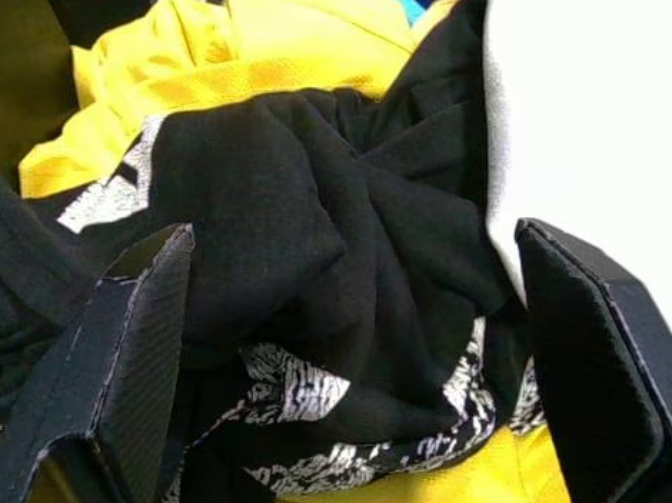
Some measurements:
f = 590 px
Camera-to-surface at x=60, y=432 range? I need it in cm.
Close to 6.5 centimetres.
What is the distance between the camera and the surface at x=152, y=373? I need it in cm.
Roughly 8.4 centimetres from the viewpoint.
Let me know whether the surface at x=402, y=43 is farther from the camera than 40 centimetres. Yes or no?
no
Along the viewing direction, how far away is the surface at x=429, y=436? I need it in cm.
That's 16.3 centimetres.
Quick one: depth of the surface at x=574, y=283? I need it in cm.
Approximately 8.9 centimetres.
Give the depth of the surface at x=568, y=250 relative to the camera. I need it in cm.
Depth: 9.5 centimetres.
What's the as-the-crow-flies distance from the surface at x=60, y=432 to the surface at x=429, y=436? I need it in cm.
Best guess: 11.7 centimetres.
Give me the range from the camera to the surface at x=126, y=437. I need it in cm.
That's 7.3 centimetres.
